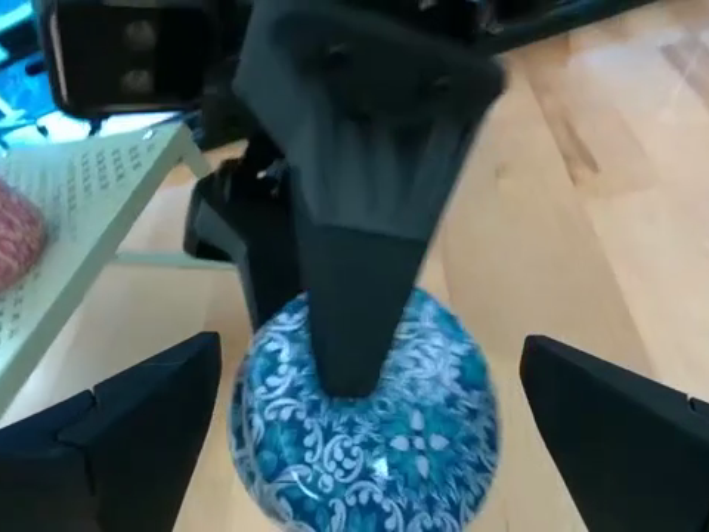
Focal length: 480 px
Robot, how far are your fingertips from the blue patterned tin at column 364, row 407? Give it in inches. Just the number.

0.5

